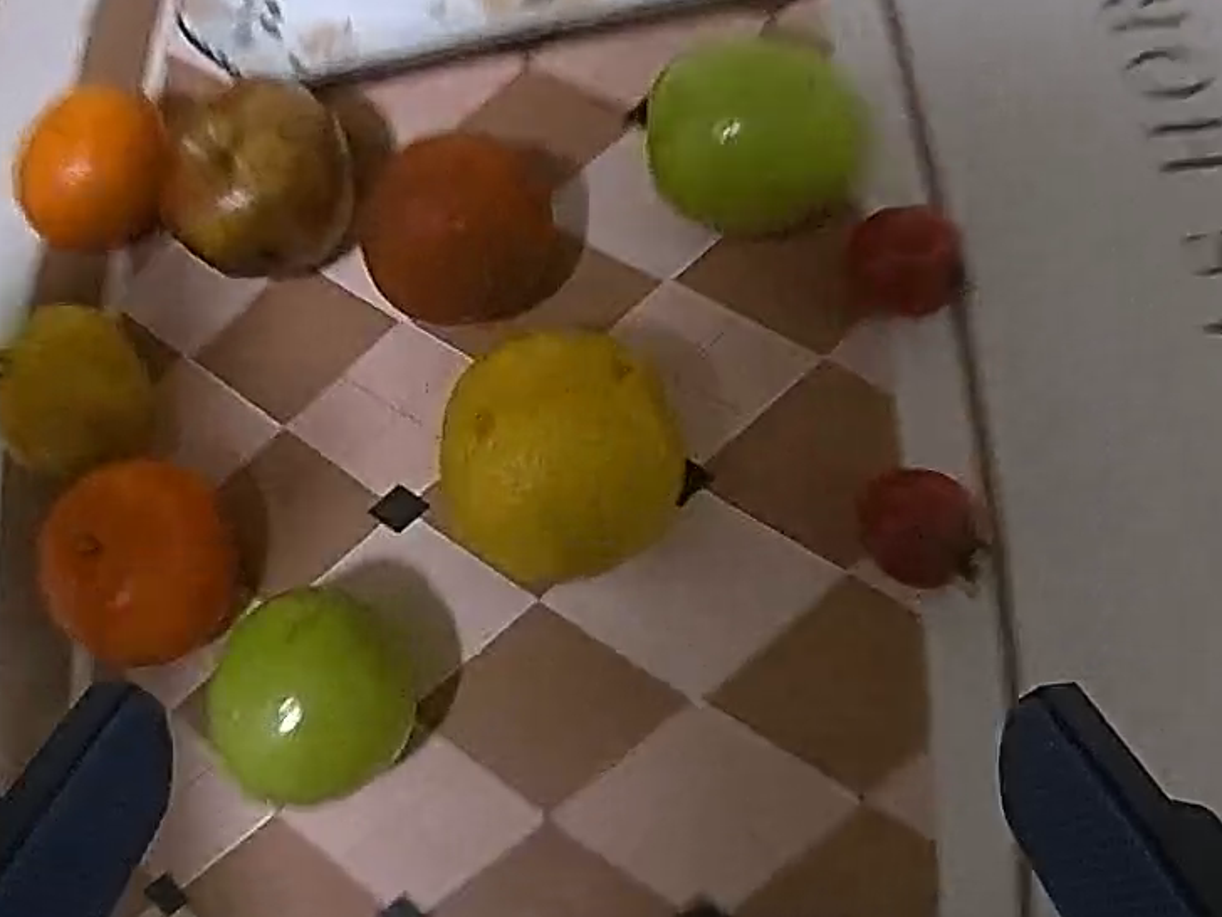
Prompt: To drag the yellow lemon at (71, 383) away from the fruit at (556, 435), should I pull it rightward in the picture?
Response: no

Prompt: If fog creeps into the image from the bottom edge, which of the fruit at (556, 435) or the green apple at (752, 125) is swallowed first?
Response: the fruit

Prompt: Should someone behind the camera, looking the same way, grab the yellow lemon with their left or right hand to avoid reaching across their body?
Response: left

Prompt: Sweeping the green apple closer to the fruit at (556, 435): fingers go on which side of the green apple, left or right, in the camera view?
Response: right

